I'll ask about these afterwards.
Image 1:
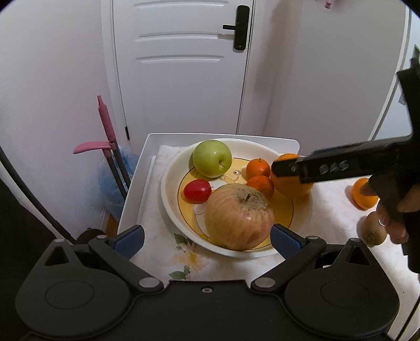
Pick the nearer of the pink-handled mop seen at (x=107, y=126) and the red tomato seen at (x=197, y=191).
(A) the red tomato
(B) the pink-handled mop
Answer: (A)
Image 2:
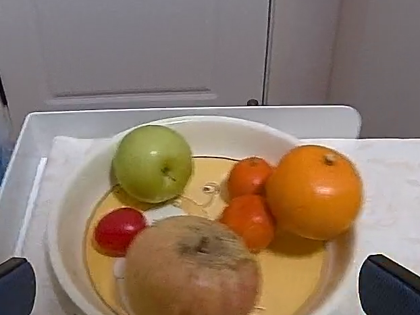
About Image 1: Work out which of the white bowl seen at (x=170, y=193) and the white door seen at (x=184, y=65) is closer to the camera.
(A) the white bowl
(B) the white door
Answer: (A)
